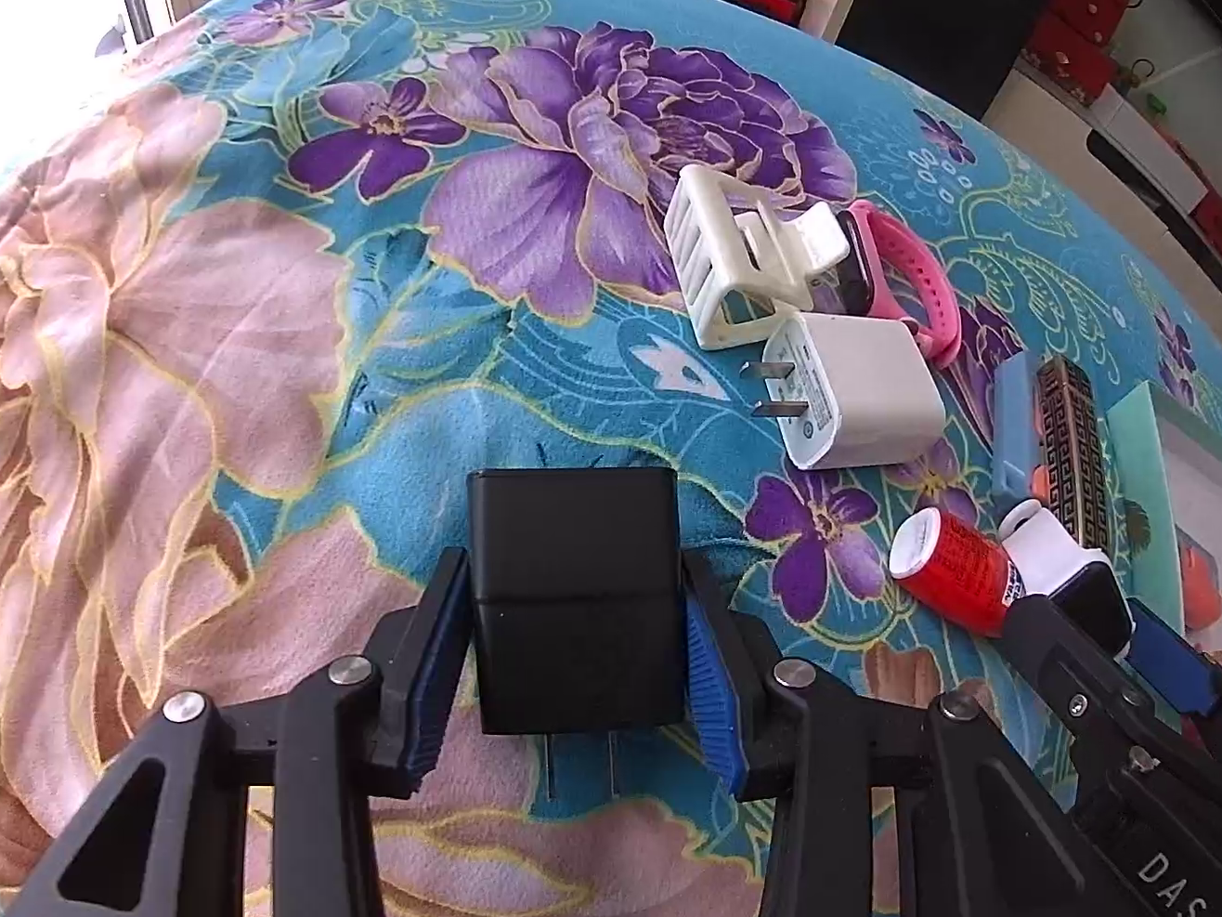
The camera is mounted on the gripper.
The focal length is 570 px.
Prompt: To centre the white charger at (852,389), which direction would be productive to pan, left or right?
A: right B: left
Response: A: right

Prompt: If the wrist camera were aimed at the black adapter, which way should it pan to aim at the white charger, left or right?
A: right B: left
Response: A: right

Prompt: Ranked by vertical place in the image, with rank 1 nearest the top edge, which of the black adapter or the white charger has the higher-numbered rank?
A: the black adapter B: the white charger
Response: A: the black adapter

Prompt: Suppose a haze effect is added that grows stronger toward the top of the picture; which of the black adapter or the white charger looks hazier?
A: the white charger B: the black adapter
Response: A: the white charger

